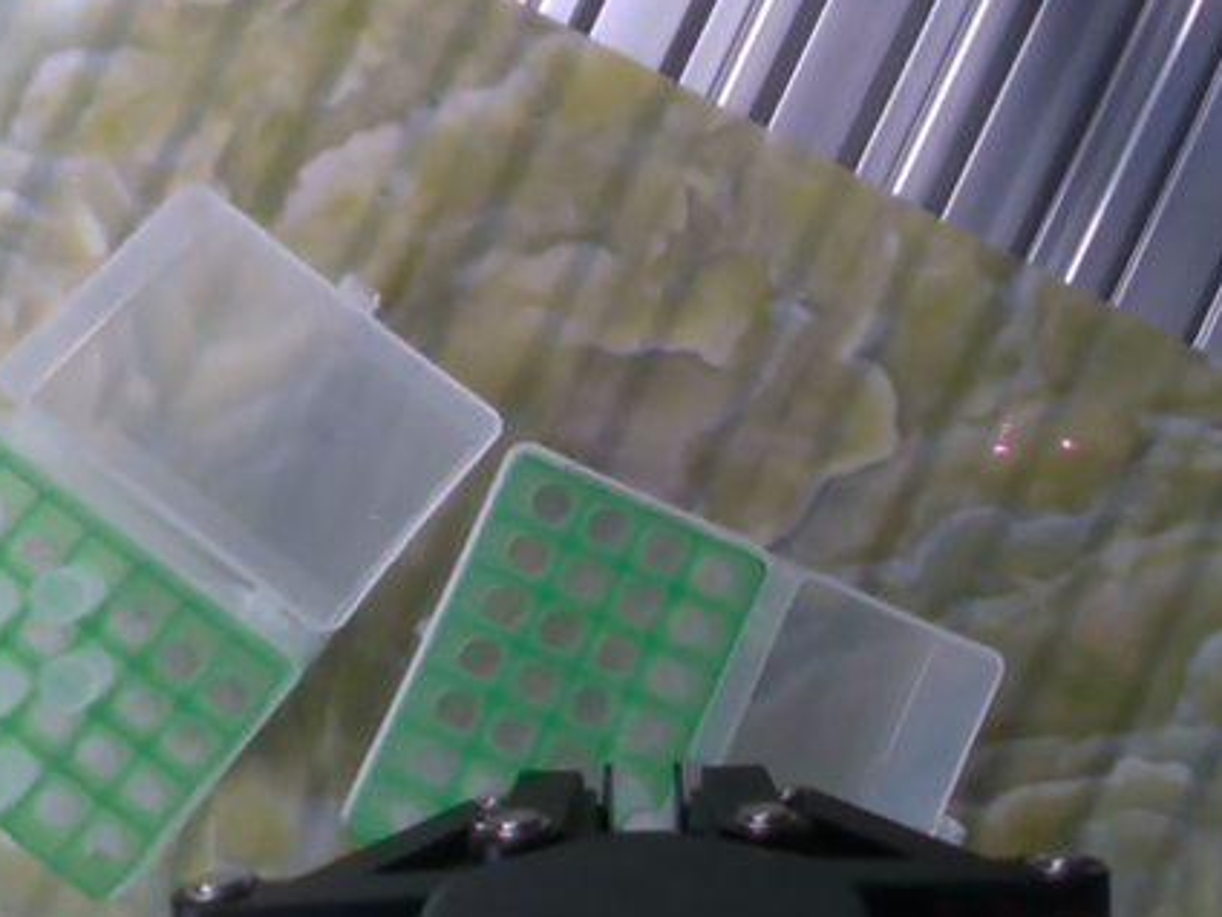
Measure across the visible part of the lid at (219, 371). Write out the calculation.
Real size ≈ 15.5 cm
Opposite edges: (94, 274), (417, 525)
Size in pixels = √((417 - 94)² + (525 - 274)²) = 409 px
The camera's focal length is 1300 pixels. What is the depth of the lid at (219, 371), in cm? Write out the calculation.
Distance from the camera = focal length × real size / size in pixels = 1300 × 15.5 / 409 = 49.3 cm
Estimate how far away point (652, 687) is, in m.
0.38
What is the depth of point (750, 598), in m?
0.39
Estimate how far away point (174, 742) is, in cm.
37.2
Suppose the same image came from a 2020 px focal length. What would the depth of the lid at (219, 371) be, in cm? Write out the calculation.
Distance from the camera = focal length × real size / size in pixels = 2020 × 15.5 / 409 = 76.6 cm
